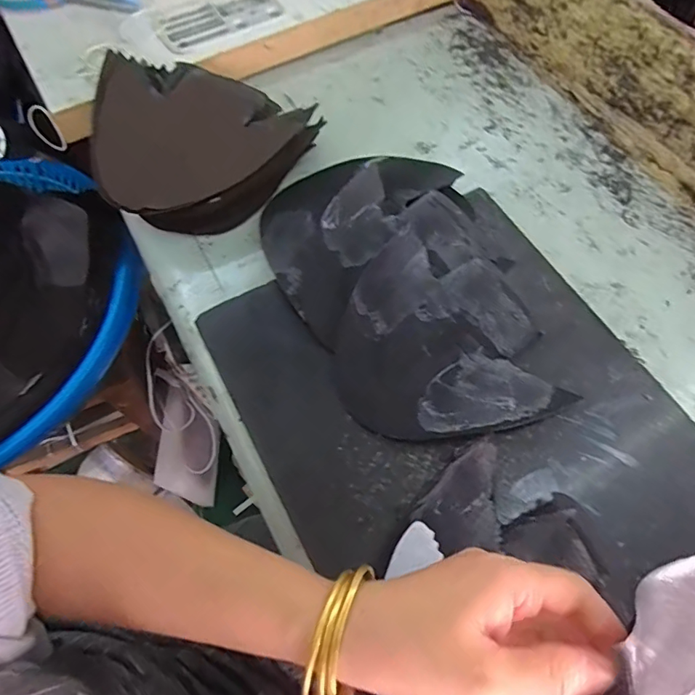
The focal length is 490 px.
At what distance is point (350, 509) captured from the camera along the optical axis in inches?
13.51

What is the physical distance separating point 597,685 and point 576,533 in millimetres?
136

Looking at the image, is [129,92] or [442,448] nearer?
[442,448]

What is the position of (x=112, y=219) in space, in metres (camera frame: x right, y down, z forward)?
(-0.275, -0.150, 0.574)

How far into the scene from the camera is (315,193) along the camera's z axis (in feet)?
1.634

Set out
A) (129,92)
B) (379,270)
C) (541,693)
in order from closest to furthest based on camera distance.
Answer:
(541,693) → (379,270) → (129,92)

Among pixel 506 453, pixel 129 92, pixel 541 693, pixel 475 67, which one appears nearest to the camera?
pixel 541 693

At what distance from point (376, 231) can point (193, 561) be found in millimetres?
300

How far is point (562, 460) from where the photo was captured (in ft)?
1.186

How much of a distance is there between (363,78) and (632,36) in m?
0.283

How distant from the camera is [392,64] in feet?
1.962

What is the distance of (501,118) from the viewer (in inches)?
22.24

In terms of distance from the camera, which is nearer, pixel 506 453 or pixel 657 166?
pixel 506 453

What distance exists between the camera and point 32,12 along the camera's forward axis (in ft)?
1.777

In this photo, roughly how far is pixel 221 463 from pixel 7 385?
0.330 meters

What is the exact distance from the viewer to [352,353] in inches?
15.32

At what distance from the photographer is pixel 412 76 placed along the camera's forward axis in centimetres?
59.0

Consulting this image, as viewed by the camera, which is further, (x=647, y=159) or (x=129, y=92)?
(x=647, y=159)

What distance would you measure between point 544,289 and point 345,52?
0.399m

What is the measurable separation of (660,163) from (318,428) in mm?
473

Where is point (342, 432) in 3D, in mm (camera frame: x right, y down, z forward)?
(-4, 64, 366)

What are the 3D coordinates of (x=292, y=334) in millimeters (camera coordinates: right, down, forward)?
(-44, -10, 396)

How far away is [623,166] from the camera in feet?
1.749
